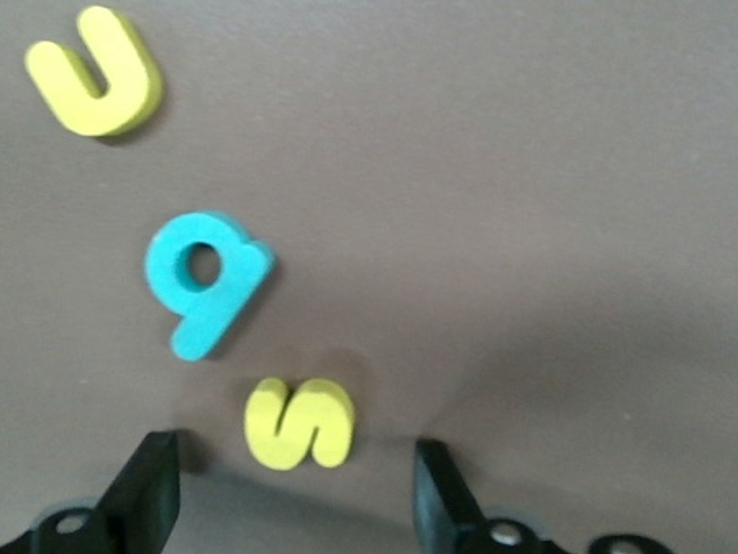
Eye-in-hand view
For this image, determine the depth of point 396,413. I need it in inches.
Close to 6.0 inches.
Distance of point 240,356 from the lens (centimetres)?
Roughly 15.3 centimetres.
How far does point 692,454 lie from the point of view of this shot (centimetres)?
Roughly 15.1 centimetres from the viewpoint.
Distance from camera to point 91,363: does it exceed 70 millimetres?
yes
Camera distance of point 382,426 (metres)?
That's 0.154 metres.
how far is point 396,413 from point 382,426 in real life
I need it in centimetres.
Close to 0.5 centimetres.
